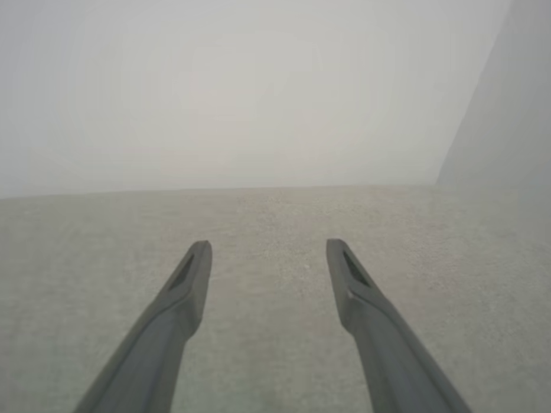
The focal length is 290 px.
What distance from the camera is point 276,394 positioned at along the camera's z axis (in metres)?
0.159

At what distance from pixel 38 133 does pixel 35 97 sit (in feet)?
0.188

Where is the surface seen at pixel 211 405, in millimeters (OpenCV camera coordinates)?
(-34, 104, 152)

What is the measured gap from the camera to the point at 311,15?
1.507 feet

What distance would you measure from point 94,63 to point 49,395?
1.443ft

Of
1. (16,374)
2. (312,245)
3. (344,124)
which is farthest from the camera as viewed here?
(344,124)

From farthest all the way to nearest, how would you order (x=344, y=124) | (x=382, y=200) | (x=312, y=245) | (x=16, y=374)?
(x=344, y=124), (x=382, y=200), (x=312, y=245), (x=16, y=374)

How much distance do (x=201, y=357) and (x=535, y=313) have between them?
25.9cm

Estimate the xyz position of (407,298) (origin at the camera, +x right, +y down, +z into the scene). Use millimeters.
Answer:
(102, 71, 225)

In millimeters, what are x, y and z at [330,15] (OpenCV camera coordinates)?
(92, -320, 466)

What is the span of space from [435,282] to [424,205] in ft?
0.506

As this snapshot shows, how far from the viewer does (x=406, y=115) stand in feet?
2.020

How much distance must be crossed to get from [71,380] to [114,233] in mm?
136

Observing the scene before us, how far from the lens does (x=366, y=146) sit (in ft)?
2.064

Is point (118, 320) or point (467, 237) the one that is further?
point (467, 237)

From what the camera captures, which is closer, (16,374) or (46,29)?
(16,374)

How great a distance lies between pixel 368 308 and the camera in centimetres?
7.3

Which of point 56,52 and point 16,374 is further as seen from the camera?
point 56,52

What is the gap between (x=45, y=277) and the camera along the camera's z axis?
21.6 cm

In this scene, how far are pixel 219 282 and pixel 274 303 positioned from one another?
0.045m

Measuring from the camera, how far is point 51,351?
0.167 m

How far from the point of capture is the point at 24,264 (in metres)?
0.225

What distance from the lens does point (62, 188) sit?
0.498m
